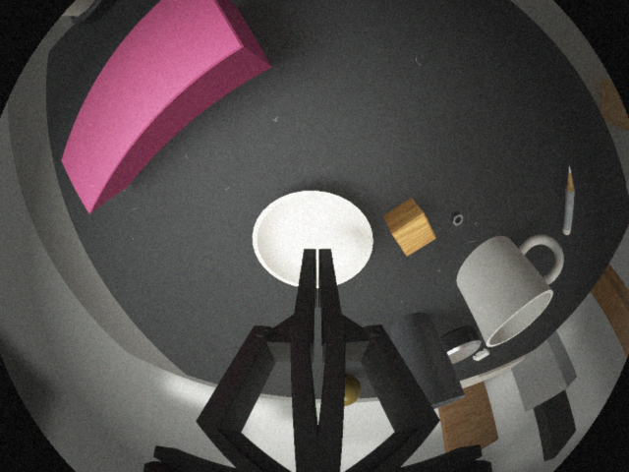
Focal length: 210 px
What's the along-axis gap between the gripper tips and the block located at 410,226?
1.0 cm.

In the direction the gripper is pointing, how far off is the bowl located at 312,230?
3.2 cm.

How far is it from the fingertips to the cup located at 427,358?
15.6 cm.

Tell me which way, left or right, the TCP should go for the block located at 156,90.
Left.

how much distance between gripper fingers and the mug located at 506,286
15.7 cm.

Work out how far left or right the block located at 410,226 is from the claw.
Right: 5.8 cm.

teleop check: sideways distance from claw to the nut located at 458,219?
Right: 11.5 cm.

